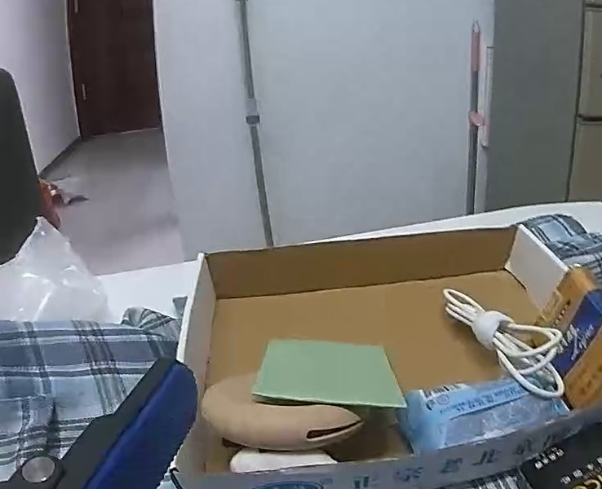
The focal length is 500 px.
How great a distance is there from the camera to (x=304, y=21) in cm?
123.7

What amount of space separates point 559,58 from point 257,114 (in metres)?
0.783

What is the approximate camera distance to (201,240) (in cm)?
148.6

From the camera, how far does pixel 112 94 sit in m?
3.729

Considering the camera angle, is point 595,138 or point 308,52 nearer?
point 595,138

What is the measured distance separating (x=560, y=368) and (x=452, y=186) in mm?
1296

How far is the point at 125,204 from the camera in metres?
2.624

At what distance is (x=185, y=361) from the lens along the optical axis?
0.254 m

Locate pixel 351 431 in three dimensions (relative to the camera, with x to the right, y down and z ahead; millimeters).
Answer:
(20, 83, 212)

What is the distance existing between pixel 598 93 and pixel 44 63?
3443 mm

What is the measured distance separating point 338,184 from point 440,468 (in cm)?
127.4

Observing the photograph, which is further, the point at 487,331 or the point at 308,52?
the point at 308,52

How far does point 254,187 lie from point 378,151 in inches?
14.56

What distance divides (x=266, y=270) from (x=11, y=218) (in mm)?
808

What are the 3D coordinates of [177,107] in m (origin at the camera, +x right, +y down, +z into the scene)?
(-0.346, -0.361, 1.305)

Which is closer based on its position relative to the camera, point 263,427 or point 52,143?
point 263,427

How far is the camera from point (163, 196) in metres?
2.683

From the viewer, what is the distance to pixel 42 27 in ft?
9.760

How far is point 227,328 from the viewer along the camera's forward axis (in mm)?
335

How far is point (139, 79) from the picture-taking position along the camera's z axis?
370.2 centimetres

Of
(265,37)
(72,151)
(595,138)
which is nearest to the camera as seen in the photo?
(595,138)

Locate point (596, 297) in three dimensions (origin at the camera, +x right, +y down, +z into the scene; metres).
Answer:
(0.163, 0.032, 0.244)

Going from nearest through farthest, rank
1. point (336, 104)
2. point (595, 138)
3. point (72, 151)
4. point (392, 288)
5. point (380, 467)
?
point (380, 467), point (392, 288), point (595, 138), point (336, 104), point (72, 151)
